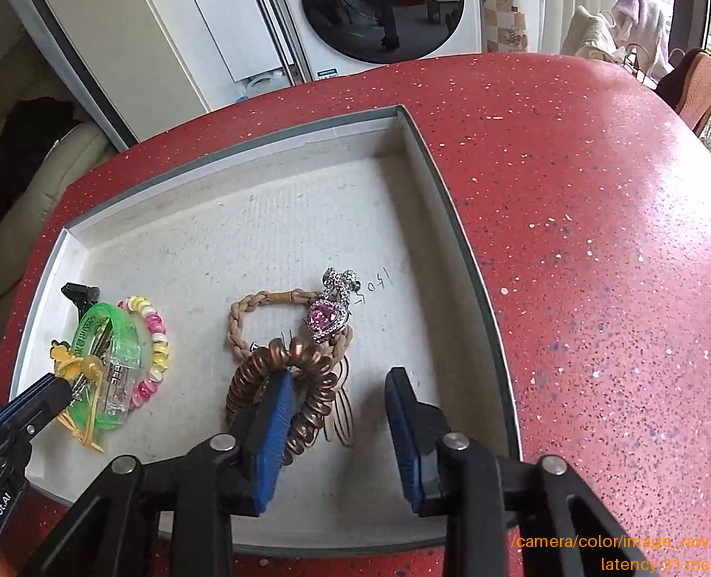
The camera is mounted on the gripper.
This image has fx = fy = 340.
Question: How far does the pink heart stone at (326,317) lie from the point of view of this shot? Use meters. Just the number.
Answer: 0.140

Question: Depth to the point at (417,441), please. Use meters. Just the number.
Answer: 0.078

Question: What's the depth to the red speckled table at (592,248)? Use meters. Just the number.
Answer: 0.150

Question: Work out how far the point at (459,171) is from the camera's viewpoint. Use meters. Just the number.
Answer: 0.193

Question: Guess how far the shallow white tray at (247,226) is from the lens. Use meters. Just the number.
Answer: 0.197

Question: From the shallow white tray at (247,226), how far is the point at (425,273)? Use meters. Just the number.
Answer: 0.111

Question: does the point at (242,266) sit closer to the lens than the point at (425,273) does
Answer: No.

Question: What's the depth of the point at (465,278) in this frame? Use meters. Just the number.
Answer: 0.123

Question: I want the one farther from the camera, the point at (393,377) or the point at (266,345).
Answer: point at (266,345)

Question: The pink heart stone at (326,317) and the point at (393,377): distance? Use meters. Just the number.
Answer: 0.042

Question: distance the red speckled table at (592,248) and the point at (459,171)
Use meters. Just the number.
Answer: 0.093

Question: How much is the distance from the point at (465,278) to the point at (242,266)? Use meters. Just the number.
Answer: 0.121

